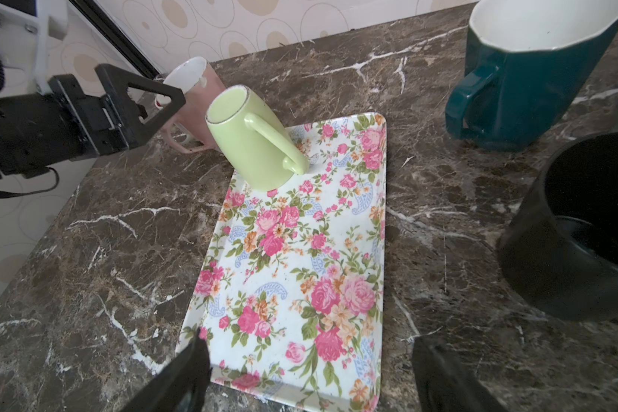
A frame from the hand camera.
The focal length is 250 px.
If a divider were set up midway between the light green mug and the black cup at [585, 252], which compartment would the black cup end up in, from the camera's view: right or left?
right
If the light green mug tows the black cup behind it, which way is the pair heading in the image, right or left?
left
